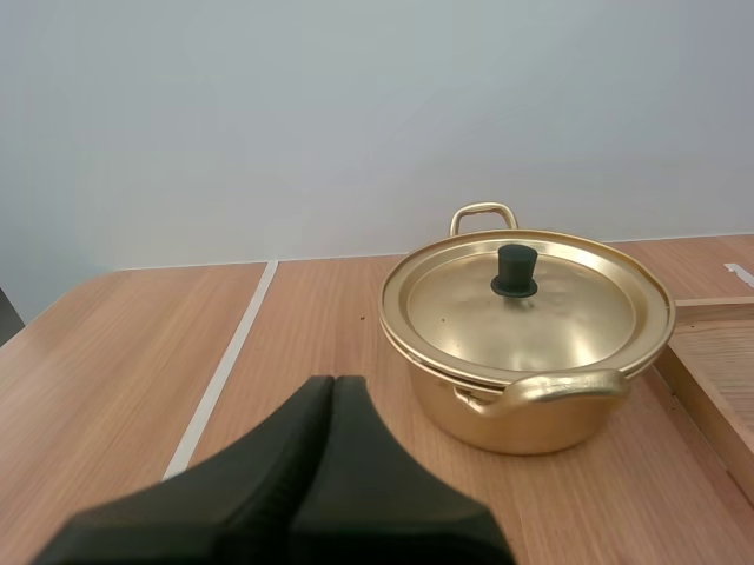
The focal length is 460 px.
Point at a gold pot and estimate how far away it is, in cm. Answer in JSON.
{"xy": [524, 328], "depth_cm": 24.7}
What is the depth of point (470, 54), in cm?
39.2
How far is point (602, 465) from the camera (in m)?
0.25
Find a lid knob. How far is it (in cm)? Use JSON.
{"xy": [516, 259], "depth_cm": 26.0}
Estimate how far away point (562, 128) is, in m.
0.42
